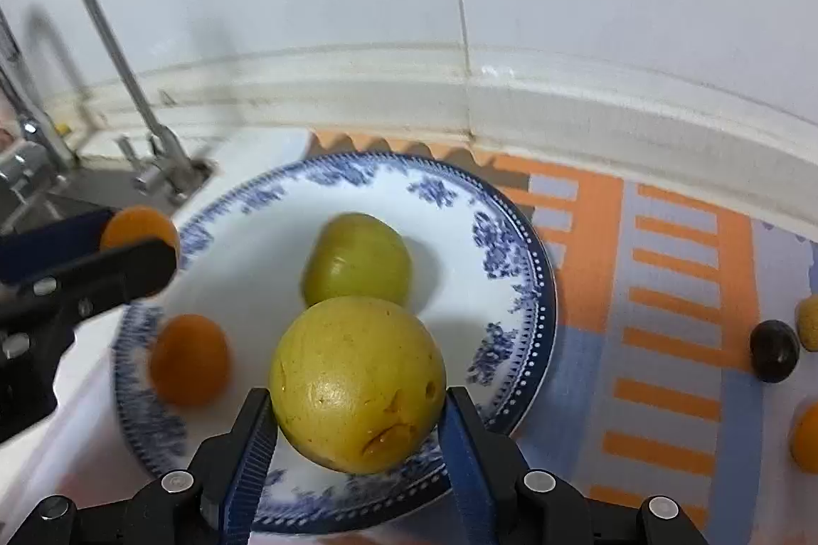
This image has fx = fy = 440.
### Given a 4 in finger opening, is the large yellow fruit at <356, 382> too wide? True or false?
False.

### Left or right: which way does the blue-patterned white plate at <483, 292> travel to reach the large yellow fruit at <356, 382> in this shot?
Left.

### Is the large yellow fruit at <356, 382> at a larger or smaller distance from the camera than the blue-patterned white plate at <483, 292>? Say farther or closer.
Closer.

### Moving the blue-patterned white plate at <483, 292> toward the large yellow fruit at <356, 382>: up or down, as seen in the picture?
Down.

